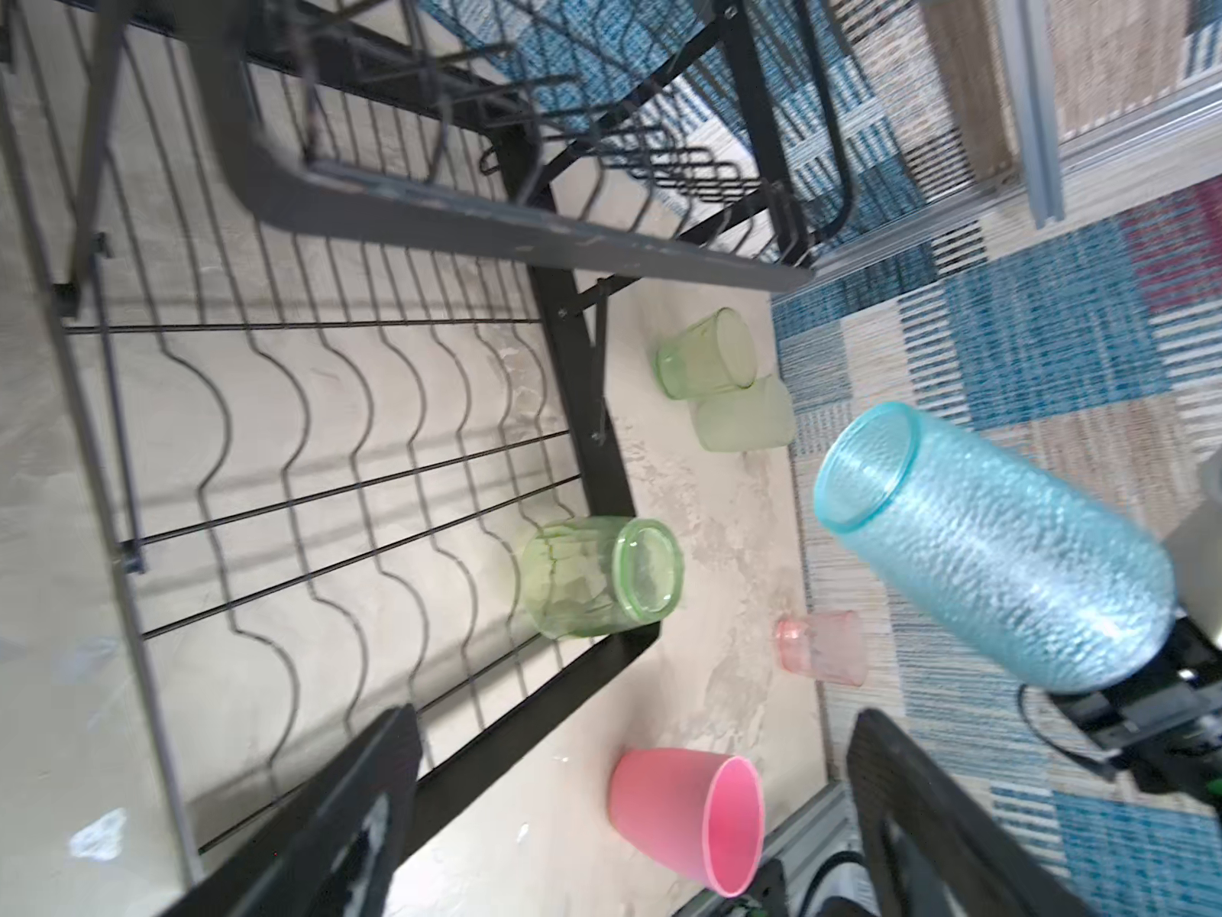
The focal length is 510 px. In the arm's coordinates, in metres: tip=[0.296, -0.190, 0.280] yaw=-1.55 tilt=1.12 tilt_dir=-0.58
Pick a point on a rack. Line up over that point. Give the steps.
Rack: pixel (292, 176)
Where the gripper would land: (225, 689)
Error right in the picture ≈ -0.067 m, ignoring height (the point only appears right of the landing spot because of the viewpoint)
Error up in the picture ≈ 0.081 m
Picture right, in the arm's axes = (cos(yaw), sin(yaw)) = (cos(-1.55), sin(-1.55)) = (0.021, -1.000)
Picture up, in the arm's axes = (-sin(yaw), cos(yaw)) = (1.000, 0.021)
Move = error right × picture right + error up × picture up = -0.067 × (0.021, -1.000) + 0.081 × (1.000, 0.021) = (0.080, 0.069) m
New position = tip + move = (0.296, -0.190) + (0.080, 0.069) = (0.376, -0.121) m
Distance to move = √(0.080² + 0.069²) = 0.106 m
Lined up to begin with (within 0.02 m)? 0.106 ≥ 0.02, so no
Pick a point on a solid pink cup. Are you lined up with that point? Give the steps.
Solid pink cup: pixel (685, 800)
Where the gripper would land: (225, 689)
Error right in the picture ≈ 0.267 m
Error up in the picture ≈ -0.077 m
Picture right, in the arm's axes = (cos(yaw), sin(yaw)) = (cos(-1.55), sin(-1.55)) = (0.021, -1.000)
Picture up, in the arm's axes = (-sin(yaw), cos(yaw)) = (1.000, 0.021)
Move = error right × picture right + error up × picture up = 0.267 × (0.021, -1.000) + (-0.077) × (1.000, 0.021) = (-0.071, -0.269) m
New position = tip + move = (0.296, -0.190) + (-0.071, -0.269) = (0.225, -0.459) m
Distance to move = √((-0.071)² + (-0.269)²) = 0.278 m
Lined up (within 0.02 m)? 0.278 ≥ 0.02, so no
